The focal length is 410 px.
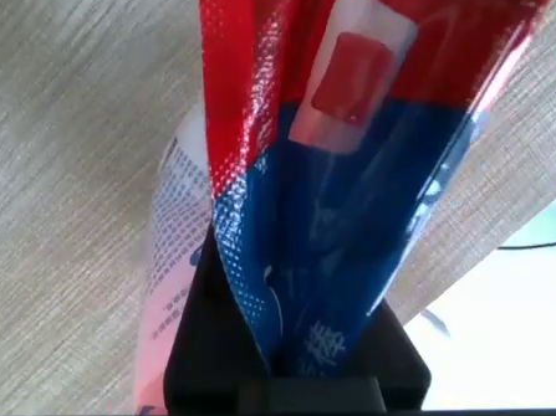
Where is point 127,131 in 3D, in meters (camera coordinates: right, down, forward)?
(-0.068, -0.035, 0.176)

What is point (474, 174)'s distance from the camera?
234 millimetres

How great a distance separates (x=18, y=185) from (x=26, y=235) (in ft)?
0.080

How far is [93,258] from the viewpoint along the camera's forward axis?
7.50 inches

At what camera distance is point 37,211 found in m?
0.178

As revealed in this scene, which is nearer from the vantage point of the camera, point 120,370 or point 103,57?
point 103,57

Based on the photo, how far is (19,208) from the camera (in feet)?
0.575

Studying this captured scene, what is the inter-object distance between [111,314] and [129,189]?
0.068 metres

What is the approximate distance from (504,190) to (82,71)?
229 millimetres

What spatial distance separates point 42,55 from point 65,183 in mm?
56

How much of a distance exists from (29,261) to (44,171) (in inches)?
1.81

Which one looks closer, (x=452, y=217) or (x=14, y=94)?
(x=14, y=94)

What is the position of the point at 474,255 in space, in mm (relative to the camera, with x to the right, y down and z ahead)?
(114, 27, 251)

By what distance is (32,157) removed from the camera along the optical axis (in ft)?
0.559

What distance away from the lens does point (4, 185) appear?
0.171 m

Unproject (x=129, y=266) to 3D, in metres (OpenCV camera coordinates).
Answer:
(-0.074, 0.029, 0.196)

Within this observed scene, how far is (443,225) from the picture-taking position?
24.0 cm

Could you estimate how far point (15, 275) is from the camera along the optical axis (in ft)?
0.605

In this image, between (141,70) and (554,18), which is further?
(554,18)

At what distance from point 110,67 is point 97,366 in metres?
0.154

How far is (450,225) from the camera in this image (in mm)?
241
